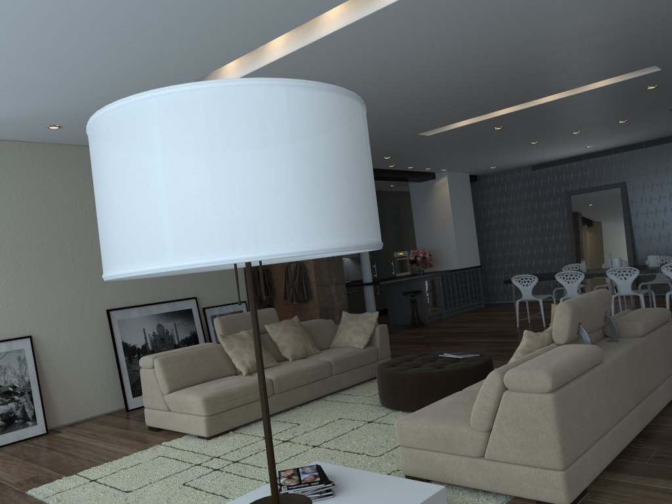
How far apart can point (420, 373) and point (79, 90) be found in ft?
11.9

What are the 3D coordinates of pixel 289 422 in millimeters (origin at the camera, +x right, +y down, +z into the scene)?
(-400, 1479, 5034)

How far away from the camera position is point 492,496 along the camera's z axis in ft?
10.1

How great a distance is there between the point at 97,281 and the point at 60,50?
315 centimetres

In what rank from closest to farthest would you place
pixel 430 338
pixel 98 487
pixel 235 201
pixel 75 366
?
pixel 235 201
pixel 98 487
pixel 75 366
pixel 430 338

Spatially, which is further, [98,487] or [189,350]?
[189,350]

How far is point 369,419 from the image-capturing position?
485cm

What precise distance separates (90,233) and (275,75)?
2979 mm

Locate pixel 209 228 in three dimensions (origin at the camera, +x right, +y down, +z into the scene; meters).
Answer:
(-0.25, -0.05, 1.15)

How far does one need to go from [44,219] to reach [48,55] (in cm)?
260

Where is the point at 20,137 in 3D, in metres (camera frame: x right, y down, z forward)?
(-3.21, -1.16, 5.91)

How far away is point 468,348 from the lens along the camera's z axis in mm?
7804

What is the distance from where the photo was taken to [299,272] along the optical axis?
9.83 metres

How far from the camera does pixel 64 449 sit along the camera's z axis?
16.9 feet

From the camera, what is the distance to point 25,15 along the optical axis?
11.2 ft

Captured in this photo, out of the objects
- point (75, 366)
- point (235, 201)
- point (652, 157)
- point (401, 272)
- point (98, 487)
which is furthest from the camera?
point (401, 272)

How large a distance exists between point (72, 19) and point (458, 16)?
258 cm

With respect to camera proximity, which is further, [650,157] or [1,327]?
[650,157]

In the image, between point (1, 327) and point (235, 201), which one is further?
point (1, 327)

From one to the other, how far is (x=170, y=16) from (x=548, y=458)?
3327 millimetres

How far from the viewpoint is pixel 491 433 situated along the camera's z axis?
3.03 meters

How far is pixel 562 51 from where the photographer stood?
5245 millimetres

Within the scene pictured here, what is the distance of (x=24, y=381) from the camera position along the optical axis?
575 centimetres
